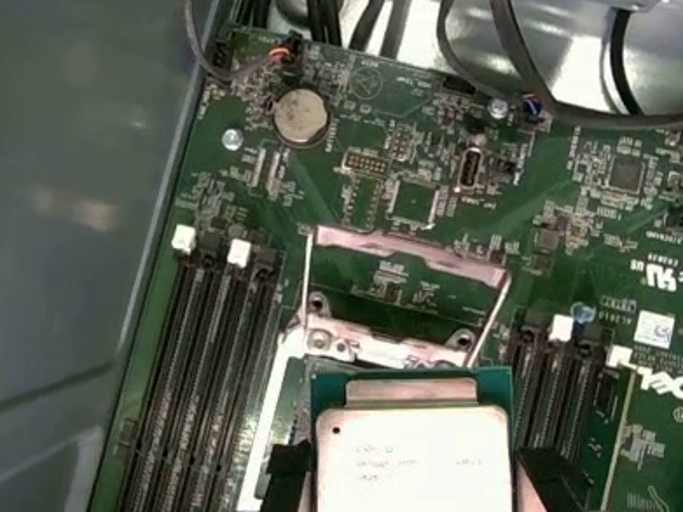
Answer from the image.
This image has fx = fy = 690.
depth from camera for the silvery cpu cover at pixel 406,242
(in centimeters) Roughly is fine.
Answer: 25 centimeters
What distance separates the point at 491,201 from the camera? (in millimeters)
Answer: 255 millimeters
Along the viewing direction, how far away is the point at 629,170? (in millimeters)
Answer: 250 millimeters
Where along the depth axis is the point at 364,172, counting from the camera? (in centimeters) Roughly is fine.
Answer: 26 centimeters
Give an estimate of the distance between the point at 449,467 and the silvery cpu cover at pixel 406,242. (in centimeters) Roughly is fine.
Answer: 12 centimeters
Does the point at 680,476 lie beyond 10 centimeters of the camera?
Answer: yes
